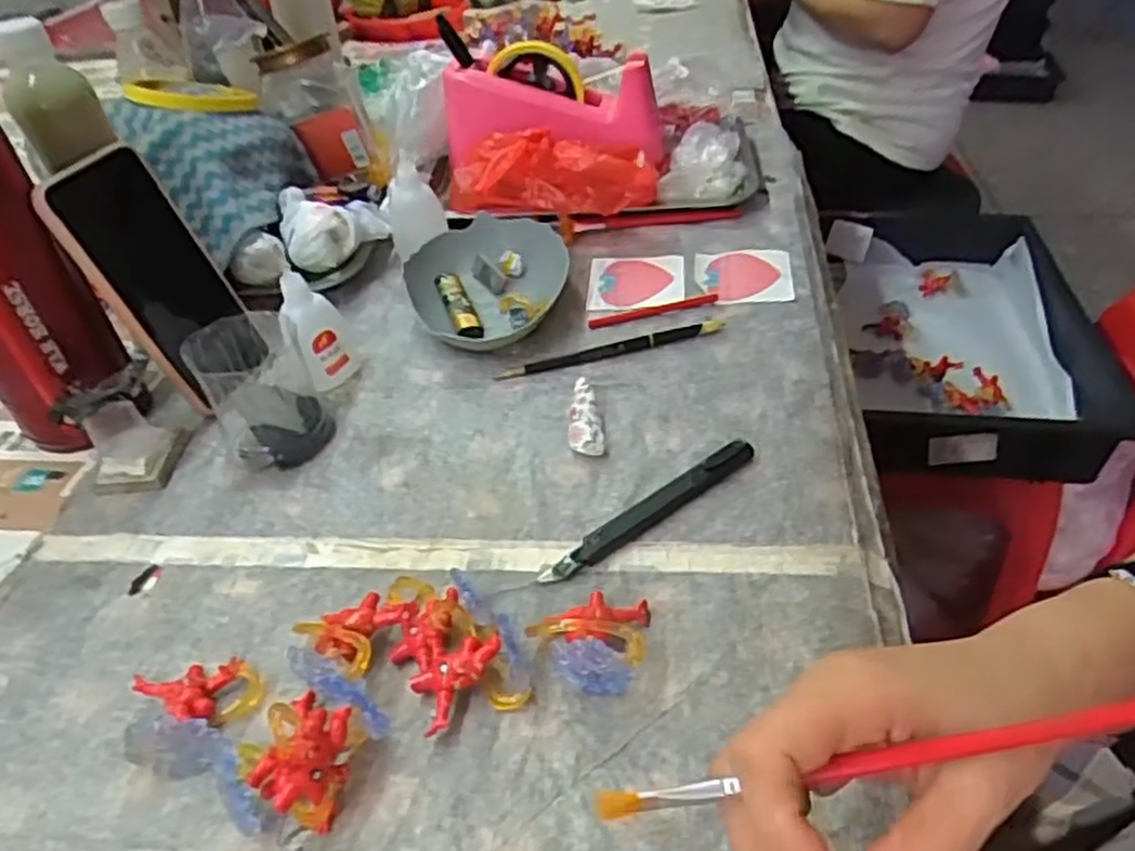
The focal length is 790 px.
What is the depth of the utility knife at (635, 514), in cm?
43.3
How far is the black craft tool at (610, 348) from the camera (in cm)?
54.7
